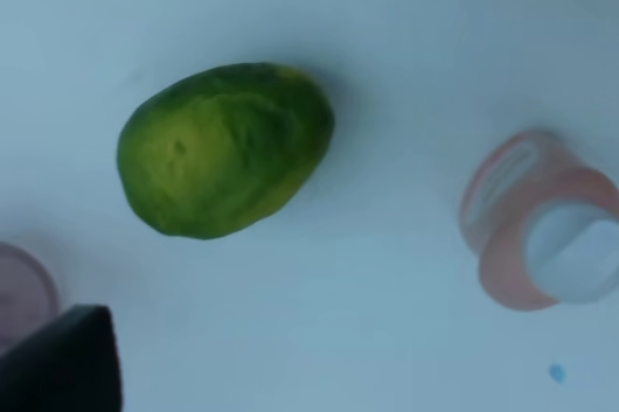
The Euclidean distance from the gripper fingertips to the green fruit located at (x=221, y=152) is 6 in.
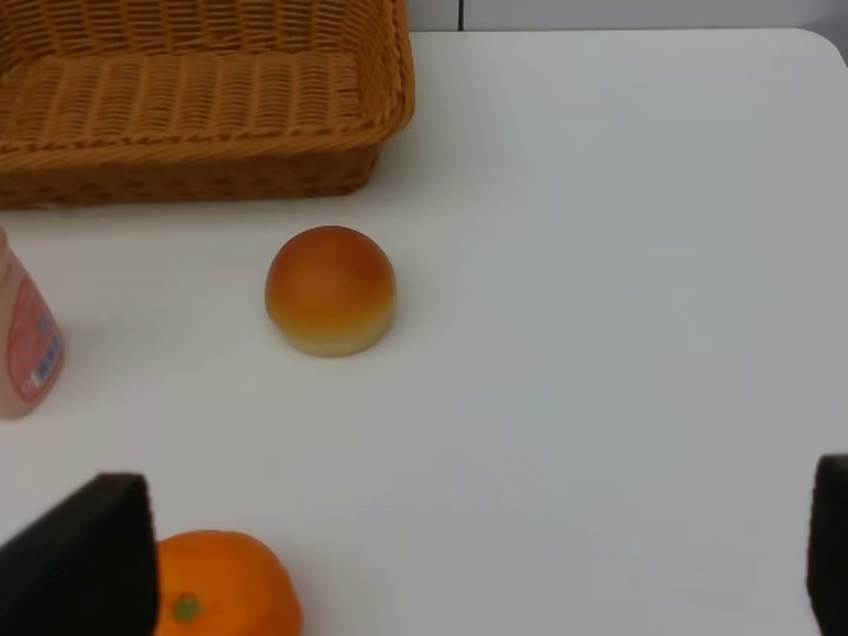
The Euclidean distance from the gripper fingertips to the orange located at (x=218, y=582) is 10 in.
